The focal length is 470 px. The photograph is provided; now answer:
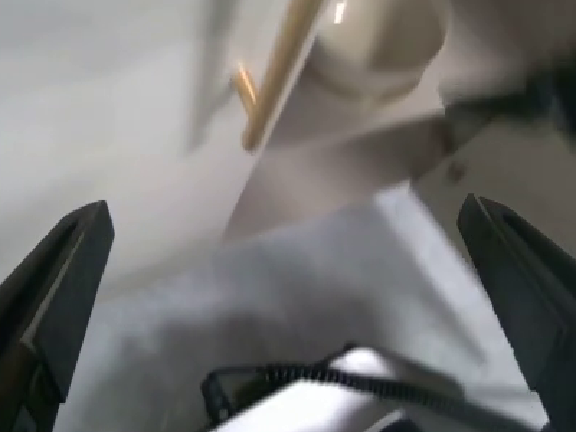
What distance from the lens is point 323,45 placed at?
39.9 cm

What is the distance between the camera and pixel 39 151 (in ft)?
0.571

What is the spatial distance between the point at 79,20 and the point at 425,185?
701mm

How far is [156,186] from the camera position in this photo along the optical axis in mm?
268

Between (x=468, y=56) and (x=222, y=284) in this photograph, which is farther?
(x=222, y=284)

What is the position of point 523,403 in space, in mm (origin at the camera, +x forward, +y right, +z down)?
(873, 431, 346)

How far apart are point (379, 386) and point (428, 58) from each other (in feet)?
1.223

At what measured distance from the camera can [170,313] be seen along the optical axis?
0.730 metres

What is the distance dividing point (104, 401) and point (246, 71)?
0.624 m

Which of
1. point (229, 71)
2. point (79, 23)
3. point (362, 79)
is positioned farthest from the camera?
point (362, 79)

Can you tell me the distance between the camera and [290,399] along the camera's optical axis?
0.523 m

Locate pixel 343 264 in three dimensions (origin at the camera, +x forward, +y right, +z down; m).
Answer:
(0.852, 0.096, 0.087)

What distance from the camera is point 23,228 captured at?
0.793ft

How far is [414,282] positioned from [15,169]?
31.34 inches

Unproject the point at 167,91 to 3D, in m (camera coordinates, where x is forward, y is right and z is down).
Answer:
(0.178, -0.047, -0.048)

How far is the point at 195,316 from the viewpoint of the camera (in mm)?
741

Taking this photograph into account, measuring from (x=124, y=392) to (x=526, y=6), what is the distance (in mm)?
725

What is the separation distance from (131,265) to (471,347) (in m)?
0.678

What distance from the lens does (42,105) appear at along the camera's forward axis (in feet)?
0.487

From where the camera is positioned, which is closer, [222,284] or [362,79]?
[362,79]

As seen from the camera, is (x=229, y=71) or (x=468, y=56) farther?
(x=468, y=56)

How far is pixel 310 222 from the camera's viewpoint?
856mm

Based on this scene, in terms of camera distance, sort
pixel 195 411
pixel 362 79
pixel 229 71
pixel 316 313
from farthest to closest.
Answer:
pixel 316 313, pixel 195 411, pixel 362 79, pixel 229 71
